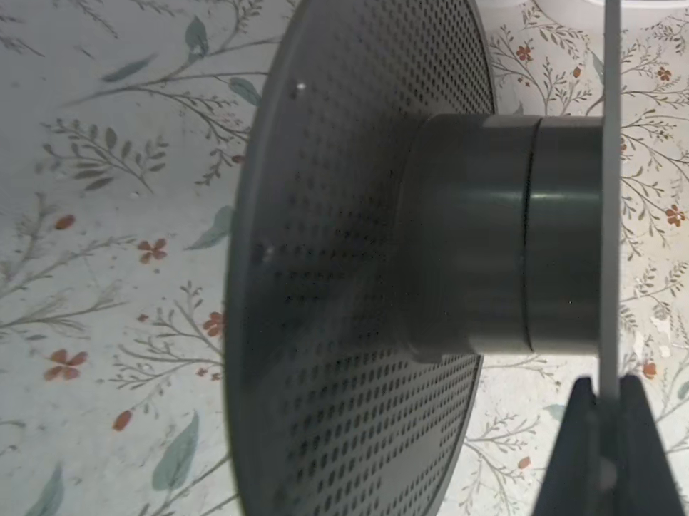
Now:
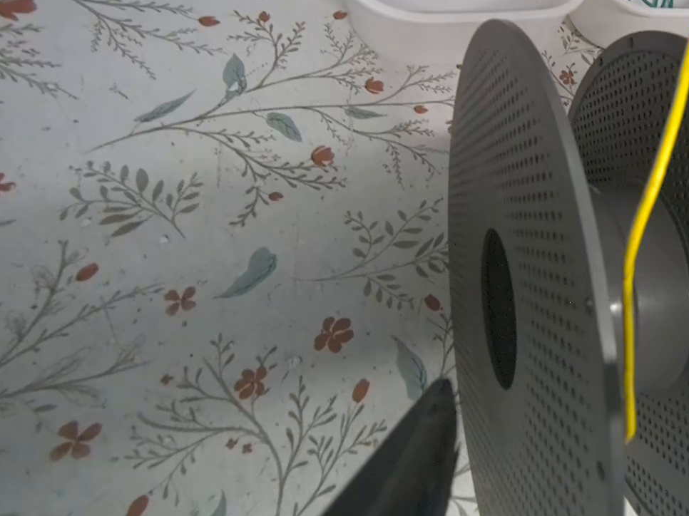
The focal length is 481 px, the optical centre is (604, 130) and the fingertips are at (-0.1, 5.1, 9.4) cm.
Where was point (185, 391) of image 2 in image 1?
[159, 328]
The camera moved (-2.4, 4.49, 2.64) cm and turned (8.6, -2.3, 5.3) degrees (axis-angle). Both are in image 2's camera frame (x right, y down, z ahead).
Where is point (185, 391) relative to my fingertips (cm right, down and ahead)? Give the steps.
In image 1: (159, 328)
Lens distortion: small
Without the rotation = (159, 328) rotated by (-8.6, 2.3, -5.3) degrees = (183, 452)
Disparity in y = 452 − 391 = 61 px
Pixels from centre = 452 − 130 = 322 px
Depth = (focal length × move down − pixels from centre × move ahead) / disparity = (481 × 4.49 − 322 × 2.64) / 61 = (2159.69 − 850.08) / 61 = 1309.61 / 61 = 21.5 cm
Right of the camera ≈ -18.8 cm
Down from the camera ≈ 10.9 cm
Offset = (right, down, depth) − fingertips = (-18.8, 10.9, 21.5) − (-0.1, 5.1, 9.4) = (-18.7, 5.8, 12.1) cm
Would the fingertips close on that exact spot? no
